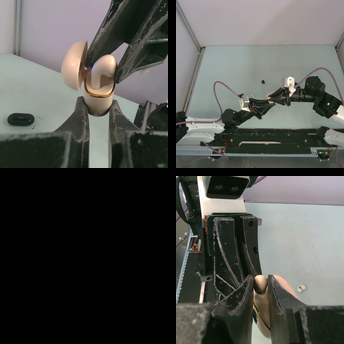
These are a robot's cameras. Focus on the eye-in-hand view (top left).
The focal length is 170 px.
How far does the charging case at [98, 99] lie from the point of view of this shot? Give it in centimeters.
11.3 cm or so.
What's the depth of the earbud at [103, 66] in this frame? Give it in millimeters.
Close to 104 mm.
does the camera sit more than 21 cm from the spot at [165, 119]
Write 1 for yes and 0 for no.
1
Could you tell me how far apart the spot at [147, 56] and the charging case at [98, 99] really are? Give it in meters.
Just about 0.070 m.
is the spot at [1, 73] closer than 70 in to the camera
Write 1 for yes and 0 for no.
1
